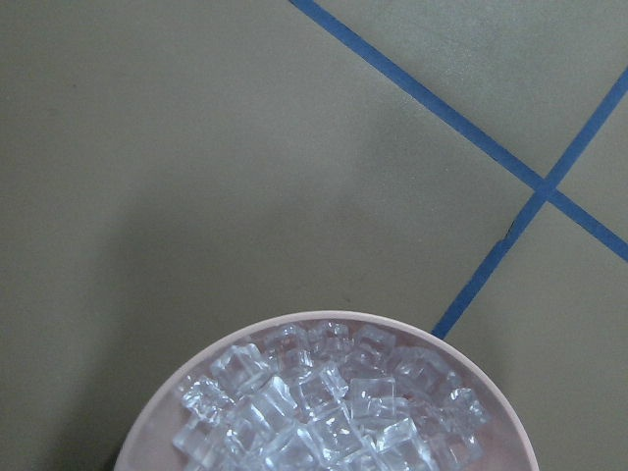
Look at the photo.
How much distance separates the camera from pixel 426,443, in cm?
Pixel 426,443 sits about 25.0 cm away.
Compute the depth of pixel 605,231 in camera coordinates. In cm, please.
It's 30.8 cm away.
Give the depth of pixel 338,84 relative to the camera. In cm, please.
Roughly 29.9 cm from the viewpoint.
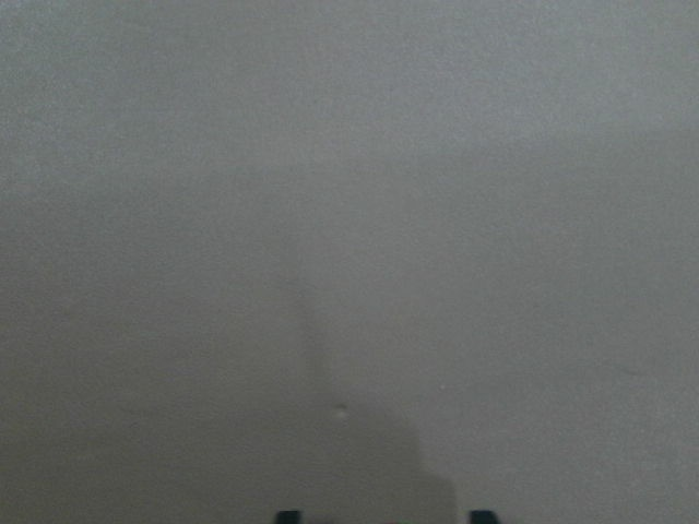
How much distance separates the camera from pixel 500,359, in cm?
Pixel 500,359 sits about 16.1 cm away.
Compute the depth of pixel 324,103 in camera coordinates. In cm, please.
It's 16.4 cm away.
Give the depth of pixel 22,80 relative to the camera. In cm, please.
Roughly 16.1 cm from the viewpoint.
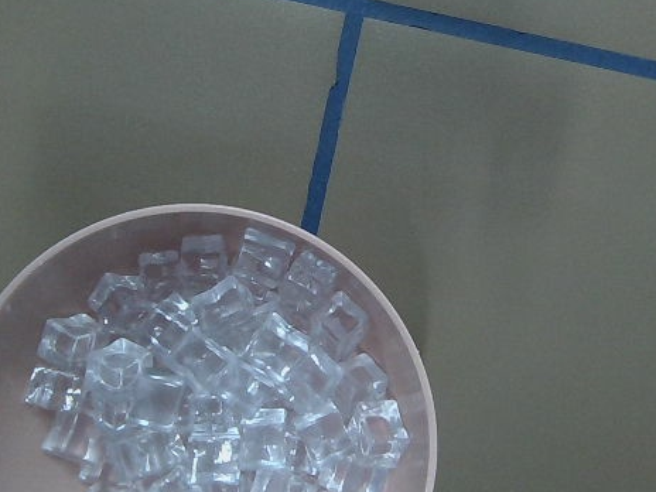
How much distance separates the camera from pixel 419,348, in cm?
Pixel 419,348 sits about 36.5 cm away.
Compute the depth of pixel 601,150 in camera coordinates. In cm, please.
It's 36.3 cm away.
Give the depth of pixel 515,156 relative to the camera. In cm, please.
Roughly 36.3 cm from the viewpoint.
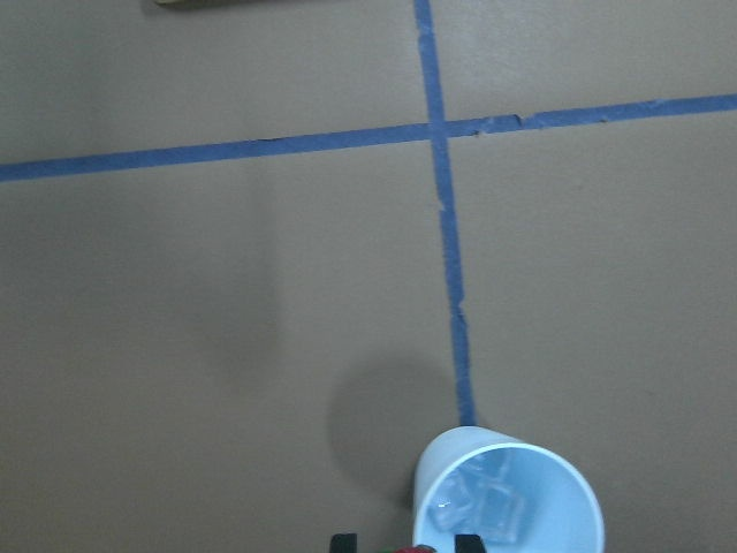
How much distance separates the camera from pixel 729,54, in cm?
Pixel 729,54 sits about 32.1 cm away.
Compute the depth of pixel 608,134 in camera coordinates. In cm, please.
It's 31.5 cm away.
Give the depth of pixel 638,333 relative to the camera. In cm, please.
Roughly 30.8 cm from the viewpoint.
